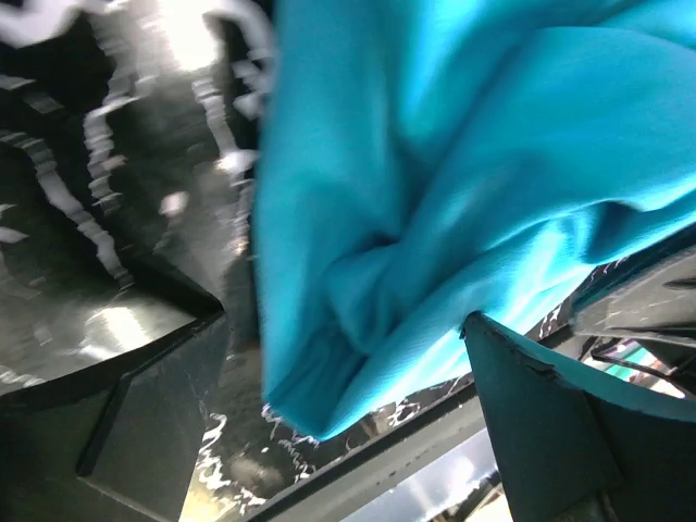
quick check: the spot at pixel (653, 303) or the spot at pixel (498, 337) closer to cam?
The spot at pixel (498, 337) is nearer.
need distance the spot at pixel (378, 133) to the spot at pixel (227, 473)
They're about 20.8 cm apart.
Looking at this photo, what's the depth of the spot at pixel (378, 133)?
It's roughly 11.9 cm from the lens.
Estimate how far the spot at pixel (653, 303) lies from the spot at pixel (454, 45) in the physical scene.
The distance is about 12.2 cm.
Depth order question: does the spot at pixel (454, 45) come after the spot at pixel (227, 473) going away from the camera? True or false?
False
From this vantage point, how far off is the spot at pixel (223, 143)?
11.0 cm or so.
